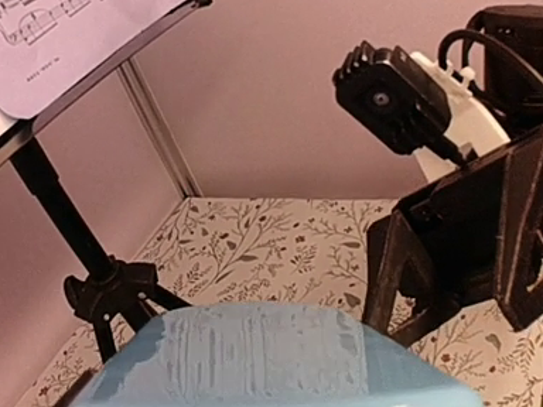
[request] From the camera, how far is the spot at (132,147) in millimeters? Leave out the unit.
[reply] 917
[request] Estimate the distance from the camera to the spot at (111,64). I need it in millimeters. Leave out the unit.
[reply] 263
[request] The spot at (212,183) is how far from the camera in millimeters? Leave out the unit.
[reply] 999
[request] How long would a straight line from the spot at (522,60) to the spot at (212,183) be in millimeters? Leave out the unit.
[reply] 818
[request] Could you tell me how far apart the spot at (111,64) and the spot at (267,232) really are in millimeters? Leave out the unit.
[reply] 578
